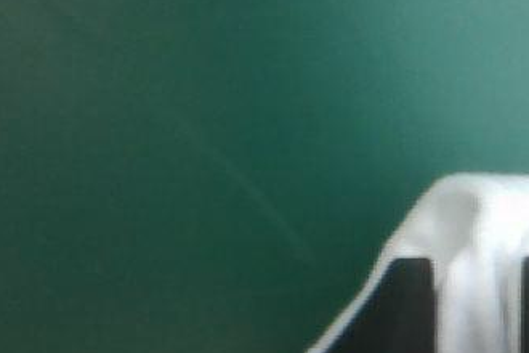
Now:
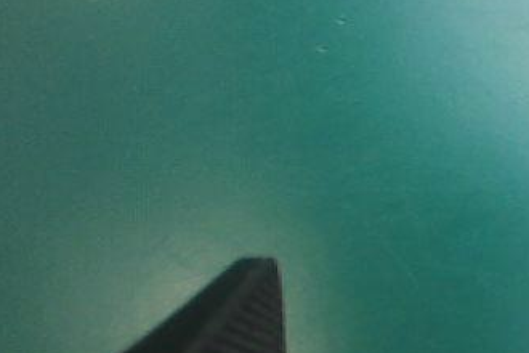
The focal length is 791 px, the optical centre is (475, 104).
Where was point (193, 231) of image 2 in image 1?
out of view
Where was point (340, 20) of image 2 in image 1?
out of view
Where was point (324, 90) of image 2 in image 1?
out of view
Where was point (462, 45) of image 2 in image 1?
out of view
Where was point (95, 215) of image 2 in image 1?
out of view
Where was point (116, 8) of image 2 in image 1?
out of view
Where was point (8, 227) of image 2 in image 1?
out of view
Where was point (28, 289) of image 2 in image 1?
out of view
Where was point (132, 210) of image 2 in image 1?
out of view
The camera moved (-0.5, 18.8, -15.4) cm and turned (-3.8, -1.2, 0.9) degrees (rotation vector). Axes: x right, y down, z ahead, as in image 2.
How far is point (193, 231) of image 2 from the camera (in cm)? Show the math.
In image 1: out of view, so can't triangulate
Estimated depth ≈ 31.7 cm
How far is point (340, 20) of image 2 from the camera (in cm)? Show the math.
In image 1: out of view, so can't triangulate
Estimated depth ≈ 32.1 cm
